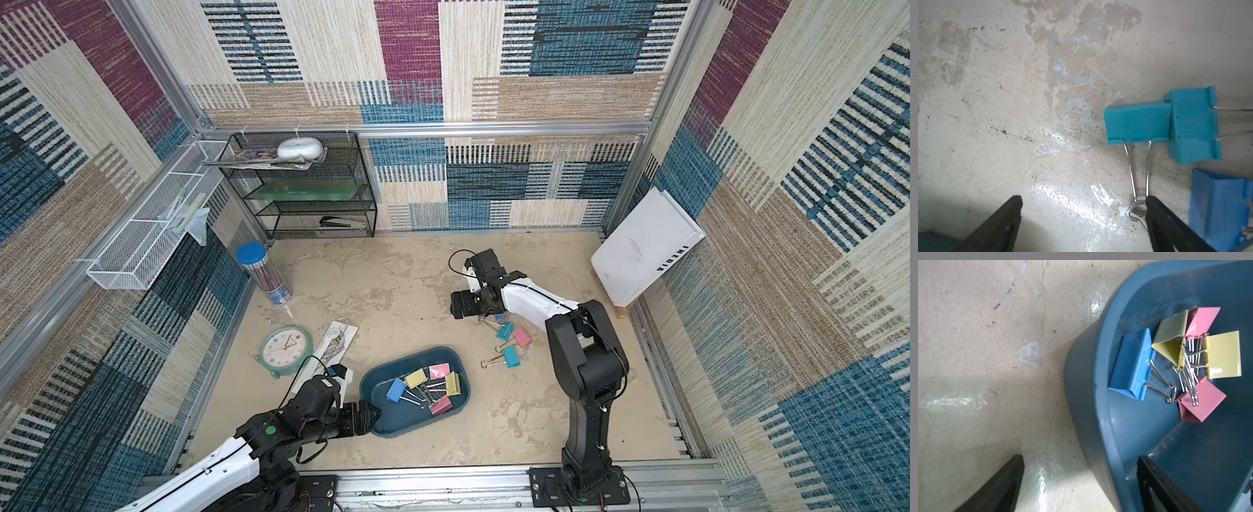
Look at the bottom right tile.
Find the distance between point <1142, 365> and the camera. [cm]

Somewhere near 11.2 cm.

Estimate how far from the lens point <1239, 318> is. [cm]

15.6 cm, roughly.

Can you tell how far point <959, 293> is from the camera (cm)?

I'd say 7.8 cm.

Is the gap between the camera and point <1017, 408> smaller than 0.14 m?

yes

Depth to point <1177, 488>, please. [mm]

Around 67 mm.

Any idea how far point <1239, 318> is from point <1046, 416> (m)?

About 0.227 m.

